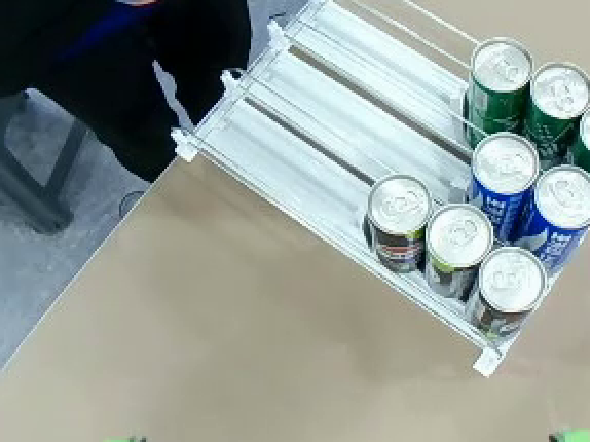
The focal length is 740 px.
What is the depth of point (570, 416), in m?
0.63
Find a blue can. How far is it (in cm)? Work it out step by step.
Pixel: (502, 157)
Edge pixels: (472, 183), (531, 190)
Apparent size = √((531 − 472)² + (190 − 183)²) = 59 px
True size ≈ 4.5 cm
Distance from the camera = focal length × true size / apparent size = 740 × 4.5 / 59 = 56.4 cm
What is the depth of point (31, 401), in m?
0.67
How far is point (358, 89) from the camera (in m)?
0.75
